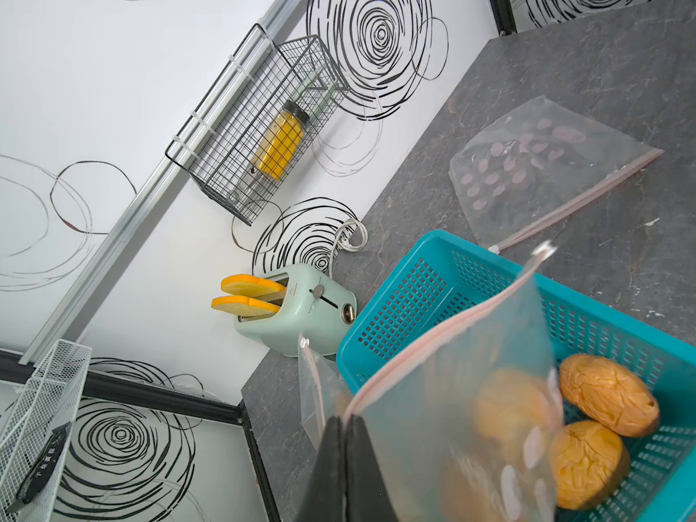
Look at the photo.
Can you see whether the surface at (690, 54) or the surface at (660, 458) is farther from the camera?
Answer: surface at (690, 54)
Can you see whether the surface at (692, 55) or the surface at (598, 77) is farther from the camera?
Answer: surface at (598, 77)
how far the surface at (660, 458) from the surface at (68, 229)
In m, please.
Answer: 0.80
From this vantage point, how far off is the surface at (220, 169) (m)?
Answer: 0.55
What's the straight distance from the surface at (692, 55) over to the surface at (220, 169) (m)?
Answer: 0.78
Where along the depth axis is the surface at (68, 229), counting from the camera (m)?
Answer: 0.49
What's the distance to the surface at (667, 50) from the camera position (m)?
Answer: 0.48
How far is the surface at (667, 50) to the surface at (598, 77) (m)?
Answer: 0.08
